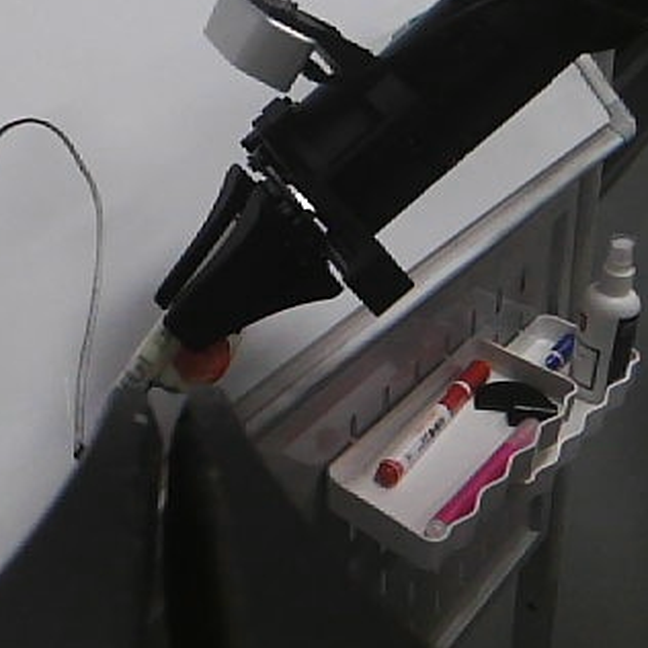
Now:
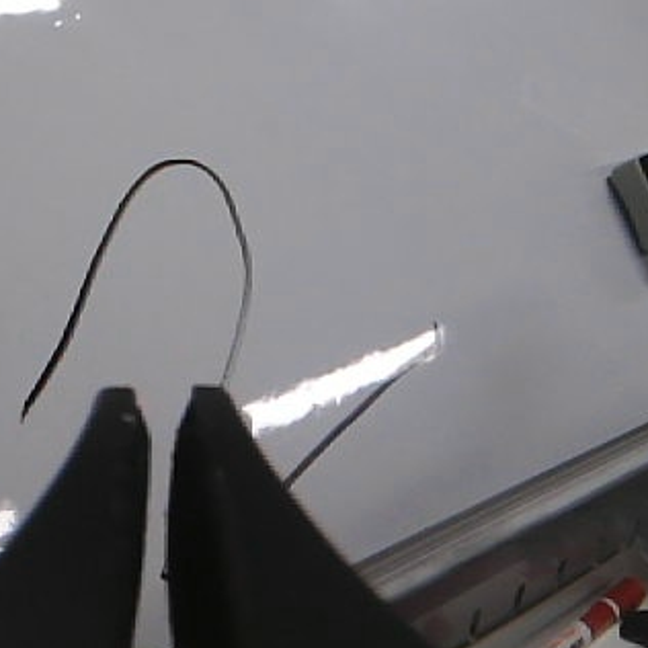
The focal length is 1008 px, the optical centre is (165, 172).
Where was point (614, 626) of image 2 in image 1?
[468, 401]
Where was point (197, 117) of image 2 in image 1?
[25, 79]
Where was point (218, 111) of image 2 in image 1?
[41, 69]
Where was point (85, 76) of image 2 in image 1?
out of view
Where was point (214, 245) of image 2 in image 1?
[62, 183]
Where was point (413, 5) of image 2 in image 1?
out of view
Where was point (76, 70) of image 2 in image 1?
out of view
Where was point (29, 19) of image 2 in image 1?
out of view
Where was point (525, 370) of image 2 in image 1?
hidden
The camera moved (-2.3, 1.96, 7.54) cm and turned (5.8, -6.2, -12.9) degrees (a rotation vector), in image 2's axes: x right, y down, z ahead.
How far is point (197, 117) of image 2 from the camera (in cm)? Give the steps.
Match in image 1: (25, 79)
Lens distortion: small
Without the rotation = (25, 79) rotated by (-5.8, 6.2, 12.9) degrees = (147, 165)
Disparity in x = 147 - 197 = -50 px
Pixels from centre = 147 - 165 = -18 px
Depth = (focal length * move right - pixels from centre * move ahead) / disparity = (1008 * (-2.3) - (-18) * 7.54) / (-50) = (-2318.4 - (-135.72)) / (-50) = -2182.68 / (-50) = 43.7 cm
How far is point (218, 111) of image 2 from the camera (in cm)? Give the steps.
Match in image 1: (41, 69)
Lens distortion: small
Without the rotation = (41, 69) rotated by (-5.8, 6.2, 12.9) degrees = (165, 158)
Disparity in x = 165 - 218 = -53 px
Pixels from centre = 165 - 165 = 0 px
Depth = (focal length * move right - pixels from centre * move ahead) / disparity = (1008 * (-2.3) - 0 * 7.54) / (-53) = (-2318.4 - 0) / (-53) = -2318.4 / (-53) = 43.7 cm
